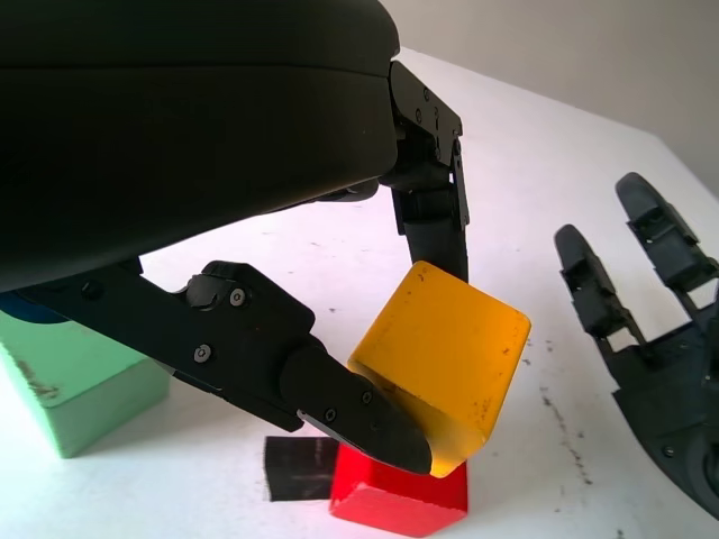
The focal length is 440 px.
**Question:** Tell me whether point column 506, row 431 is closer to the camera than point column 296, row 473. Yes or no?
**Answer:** no

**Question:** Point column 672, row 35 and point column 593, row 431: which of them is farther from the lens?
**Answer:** point column 672, row 35

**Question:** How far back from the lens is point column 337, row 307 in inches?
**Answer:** 11in

